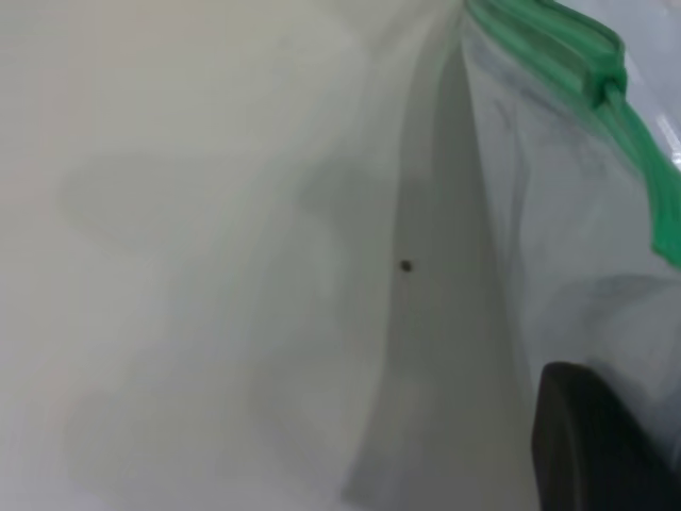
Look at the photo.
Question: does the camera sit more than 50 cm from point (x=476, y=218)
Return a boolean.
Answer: False

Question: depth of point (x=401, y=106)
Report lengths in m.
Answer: 0.271 m.

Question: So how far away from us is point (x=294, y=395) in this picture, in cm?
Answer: 20.6 cm.

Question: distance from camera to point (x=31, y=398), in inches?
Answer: 7.7 in.

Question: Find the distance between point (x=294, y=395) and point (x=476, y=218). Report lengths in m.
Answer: 0.098 m.

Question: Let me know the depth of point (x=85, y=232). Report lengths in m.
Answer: 0.225 m.

